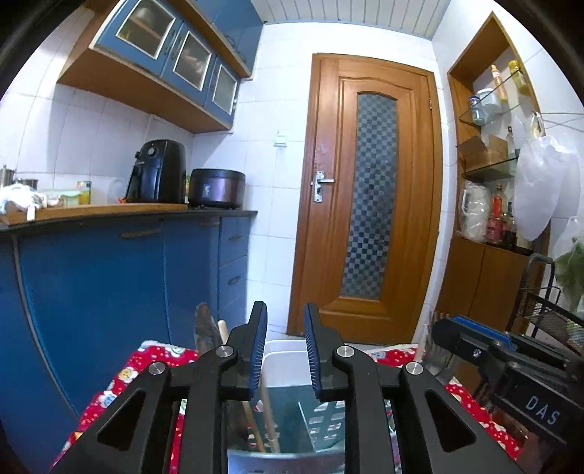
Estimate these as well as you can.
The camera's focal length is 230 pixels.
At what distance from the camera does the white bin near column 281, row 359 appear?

29.1 cm

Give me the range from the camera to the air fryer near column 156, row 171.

74.6 cm

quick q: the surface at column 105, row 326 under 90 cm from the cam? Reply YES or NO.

YES

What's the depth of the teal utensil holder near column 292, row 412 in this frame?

15.1 cm

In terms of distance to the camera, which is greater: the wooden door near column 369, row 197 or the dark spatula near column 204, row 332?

the wooden door

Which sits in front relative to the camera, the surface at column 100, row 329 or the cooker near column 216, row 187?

the surface at column 100, row 329

